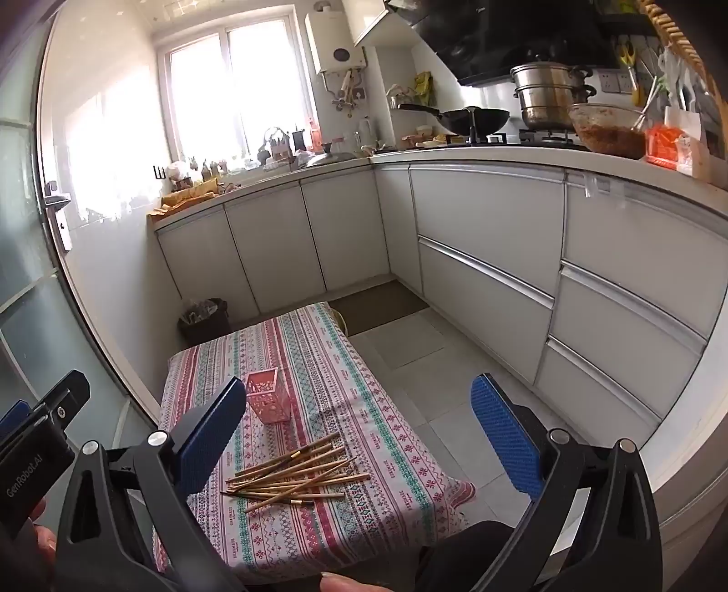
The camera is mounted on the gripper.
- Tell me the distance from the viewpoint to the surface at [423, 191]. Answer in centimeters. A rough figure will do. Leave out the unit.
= 104
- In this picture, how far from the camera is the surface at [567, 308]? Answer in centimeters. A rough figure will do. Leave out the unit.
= 56
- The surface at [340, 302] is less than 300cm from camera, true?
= Yep.
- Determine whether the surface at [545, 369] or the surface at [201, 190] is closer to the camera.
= surface at [545, 369]
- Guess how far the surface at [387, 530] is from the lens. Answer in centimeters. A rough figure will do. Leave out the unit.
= 34
